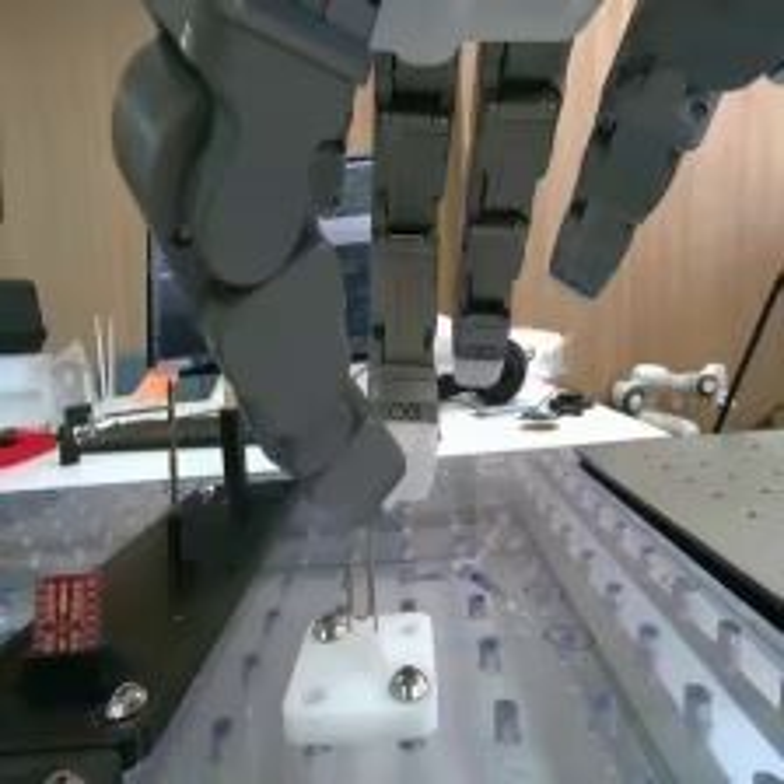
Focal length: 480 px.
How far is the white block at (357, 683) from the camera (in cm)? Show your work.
True size ≈ 2.7 cm
Opposite edges: (352, 634), (364, 741)
Size in pixels = √((364 − 352)² + (741 − 634)²) = 108 px
Depth = focal length × true size ÷ size in pixels = 480 × 2.7 ÷ 108 = 12.0 cm
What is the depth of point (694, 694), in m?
0.123
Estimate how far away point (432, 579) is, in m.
0.191
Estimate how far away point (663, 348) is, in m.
2.544
